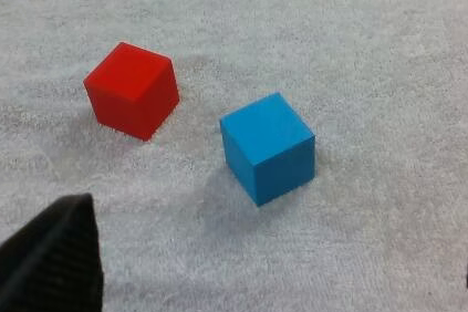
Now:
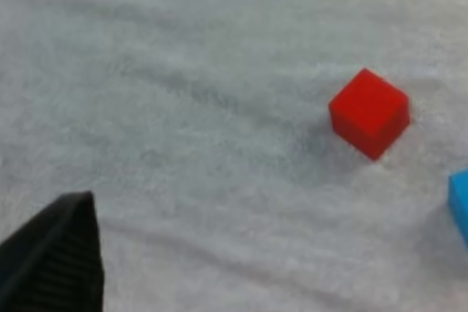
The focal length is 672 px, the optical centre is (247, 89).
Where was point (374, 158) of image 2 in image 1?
[145, 139]
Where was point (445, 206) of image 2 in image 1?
[225, 166]
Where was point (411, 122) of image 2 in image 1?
[180, 98]
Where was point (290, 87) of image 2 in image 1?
[45, 90]
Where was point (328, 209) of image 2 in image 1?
[97, 199]
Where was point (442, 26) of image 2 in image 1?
[201, 12]
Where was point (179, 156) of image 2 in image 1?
out of view
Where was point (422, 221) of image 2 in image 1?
[203, 187]
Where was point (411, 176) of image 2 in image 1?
[186, 147]
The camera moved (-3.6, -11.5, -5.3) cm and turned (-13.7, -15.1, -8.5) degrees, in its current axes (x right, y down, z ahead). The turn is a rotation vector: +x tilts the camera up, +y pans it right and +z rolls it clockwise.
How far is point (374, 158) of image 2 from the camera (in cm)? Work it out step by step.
Match in image 1: (145, 139)
Lens distortion: small
With the camera's turn undone = (145, 139) rotated by (13.7, 15.1, 8.5) degrees = (329, -25)
Disparity in y = -25 − 158 = -183 px
Pixels from centre = -25 − 89 = -114 px
Depth = (focal length × move down − pixels from centre × move ahead) ÷ disparity = (672 × (-11.5) − (-114) × (-5.3)) ÷ (-183) = (-7728 − 604.2) ÷ (-183) = -8332.2 ÷ (-183) = 45.5 cm
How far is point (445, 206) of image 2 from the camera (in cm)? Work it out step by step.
Match in image 1: (225, 166)
Lens distortion: small
With the camera's turn undone = (225, 166) rotated by (13.7, 15.1, 8.5) degrees = (406, 13)
Disparity in y = 13 − 206 = -193 px
Pixels from centre = 13 − 89 = -76 px
Depth = (focal length × move down − pixels from centre × move ahead) ÷ disparity = (672 × (-11.5) − (-76) × (-5.3)) ÷ (-193) = (-7728 − 402.8) ÷ (-193) = -8130.8 ÷ (-193) = 42.1 cm
